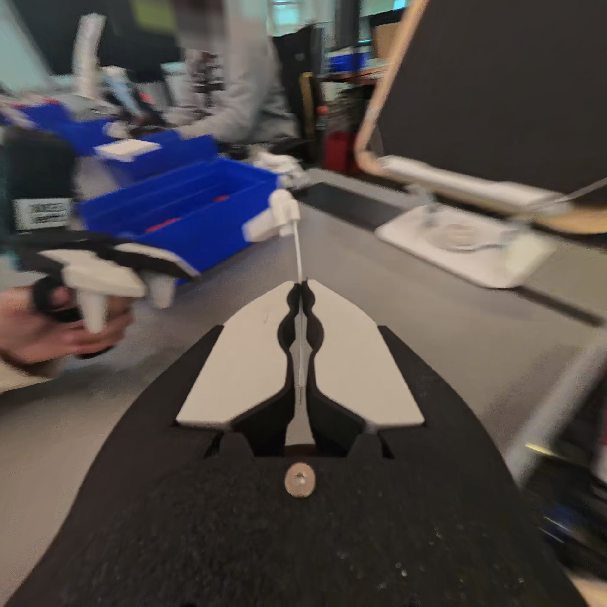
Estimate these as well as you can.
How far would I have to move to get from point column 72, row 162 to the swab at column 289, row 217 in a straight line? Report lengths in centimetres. approx. 23.0 centimetres
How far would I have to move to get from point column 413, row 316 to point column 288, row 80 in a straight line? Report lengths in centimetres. approx. 140.2 centimetres
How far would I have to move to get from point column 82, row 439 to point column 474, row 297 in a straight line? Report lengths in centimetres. approx. 48.5 centimetres
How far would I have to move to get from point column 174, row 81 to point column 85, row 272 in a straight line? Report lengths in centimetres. approx. 545.3 centimetres
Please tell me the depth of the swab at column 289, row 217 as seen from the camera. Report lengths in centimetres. approx. 14.0 centimetres
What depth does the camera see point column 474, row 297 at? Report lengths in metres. approx. 0.346 metres
